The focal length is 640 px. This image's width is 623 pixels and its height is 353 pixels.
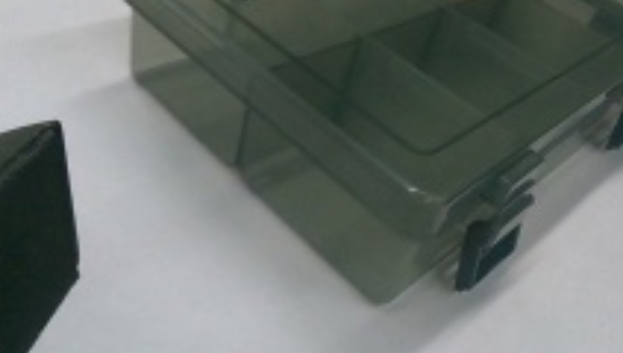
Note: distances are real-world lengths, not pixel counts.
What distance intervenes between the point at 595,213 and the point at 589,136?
0.036 m

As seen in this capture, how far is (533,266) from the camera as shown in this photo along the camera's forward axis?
0.208 metres

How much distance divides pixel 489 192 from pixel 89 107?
0.439 feet

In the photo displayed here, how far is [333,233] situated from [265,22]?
0.233 feet

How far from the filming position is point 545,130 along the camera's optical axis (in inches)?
7.38

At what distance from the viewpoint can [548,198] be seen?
9.27 inches

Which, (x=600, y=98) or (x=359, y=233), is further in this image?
(x=600, y=98)

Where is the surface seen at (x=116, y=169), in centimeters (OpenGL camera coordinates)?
(-6.0, 0.2, -19.8)

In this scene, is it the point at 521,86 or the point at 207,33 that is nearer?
the point at 207,33

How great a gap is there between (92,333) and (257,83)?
0.252 feet

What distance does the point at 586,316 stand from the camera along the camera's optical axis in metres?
0.197

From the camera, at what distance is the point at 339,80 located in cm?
18.8

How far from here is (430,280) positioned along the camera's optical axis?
19.3 cm

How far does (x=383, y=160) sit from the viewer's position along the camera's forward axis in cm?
15.9

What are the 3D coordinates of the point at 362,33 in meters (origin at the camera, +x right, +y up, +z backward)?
(0.017, 0.047, -0.207)

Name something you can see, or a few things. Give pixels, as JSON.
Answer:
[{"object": "box", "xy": [404, 60]}]

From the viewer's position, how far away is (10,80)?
0.218 m

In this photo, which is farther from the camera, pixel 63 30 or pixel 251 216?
pixel 63 30
